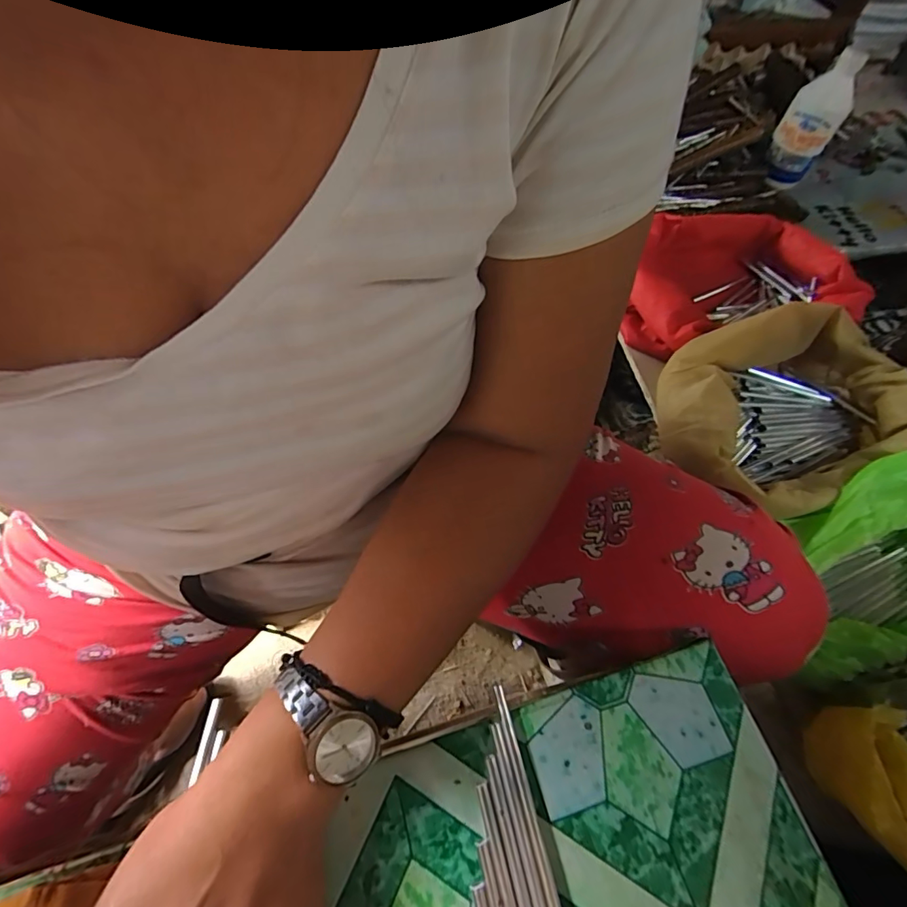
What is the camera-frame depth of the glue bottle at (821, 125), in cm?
70.7
